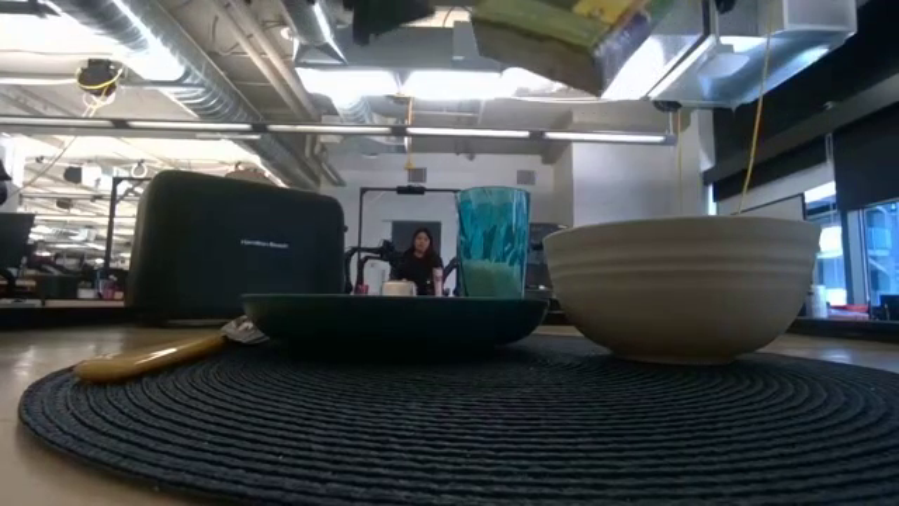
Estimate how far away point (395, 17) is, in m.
0.548
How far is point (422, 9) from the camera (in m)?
0.551
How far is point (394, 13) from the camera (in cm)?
54.9
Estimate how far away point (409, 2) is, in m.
0.552
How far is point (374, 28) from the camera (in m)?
0.567
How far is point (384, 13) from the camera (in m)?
0.549
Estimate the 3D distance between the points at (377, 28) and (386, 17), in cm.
2.5
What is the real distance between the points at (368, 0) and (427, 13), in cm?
7.1
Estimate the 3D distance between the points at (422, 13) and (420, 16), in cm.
0.4
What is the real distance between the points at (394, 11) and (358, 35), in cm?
5.3
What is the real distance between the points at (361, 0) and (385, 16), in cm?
3.2
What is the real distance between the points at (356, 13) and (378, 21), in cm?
3.7
